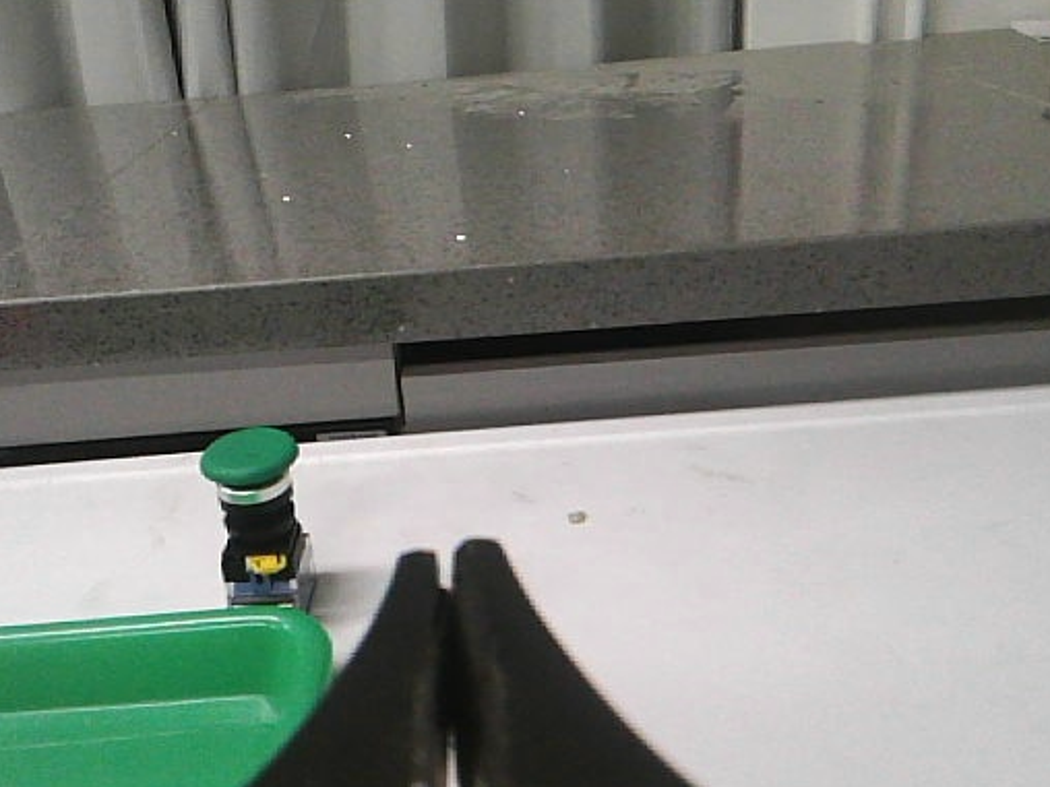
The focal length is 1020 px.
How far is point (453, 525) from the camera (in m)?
0.476
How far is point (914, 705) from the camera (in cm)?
35.4
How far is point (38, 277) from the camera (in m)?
0.556
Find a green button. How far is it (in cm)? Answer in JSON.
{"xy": [246, 459], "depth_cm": 39.3}
